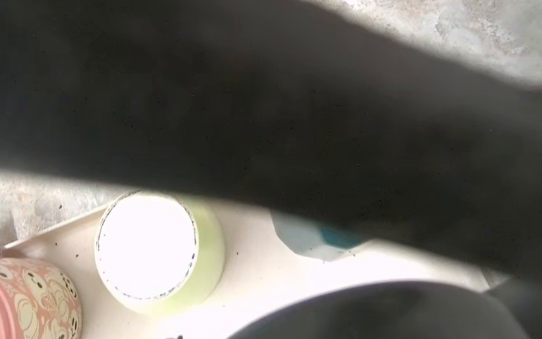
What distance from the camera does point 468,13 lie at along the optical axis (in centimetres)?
40.8

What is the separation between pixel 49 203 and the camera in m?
0.34

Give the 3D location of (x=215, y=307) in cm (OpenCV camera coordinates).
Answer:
(-4.5, 9.4, 33.1)

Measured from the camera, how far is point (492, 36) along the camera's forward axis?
0.40m

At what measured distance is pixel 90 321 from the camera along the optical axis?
12.66 inches

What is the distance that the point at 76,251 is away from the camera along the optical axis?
1.084 ft

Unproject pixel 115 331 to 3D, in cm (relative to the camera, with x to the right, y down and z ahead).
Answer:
(-11.7, 11.1, 32.2)

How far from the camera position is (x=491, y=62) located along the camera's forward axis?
397mm

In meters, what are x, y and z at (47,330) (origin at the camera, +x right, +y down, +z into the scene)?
(-0.135, 0.090, 0.254)

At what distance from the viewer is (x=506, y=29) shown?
40.6 centimetres

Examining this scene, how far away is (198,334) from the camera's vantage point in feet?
1.07

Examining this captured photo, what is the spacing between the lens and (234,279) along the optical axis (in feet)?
1.11
